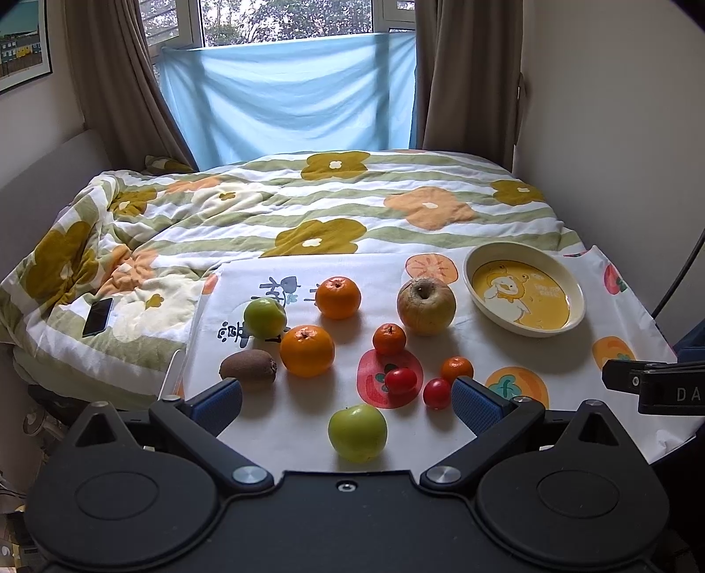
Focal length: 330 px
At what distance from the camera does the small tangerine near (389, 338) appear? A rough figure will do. about 37 centimeters
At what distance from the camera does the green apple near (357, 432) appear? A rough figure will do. about 27 centimeters
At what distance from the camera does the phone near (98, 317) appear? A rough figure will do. about 70 centimeters
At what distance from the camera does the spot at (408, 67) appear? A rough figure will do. about 131 centimeters
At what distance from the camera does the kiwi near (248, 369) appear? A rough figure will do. about 34 centimeters
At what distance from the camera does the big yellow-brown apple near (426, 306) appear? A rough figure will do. about 37 centimeters
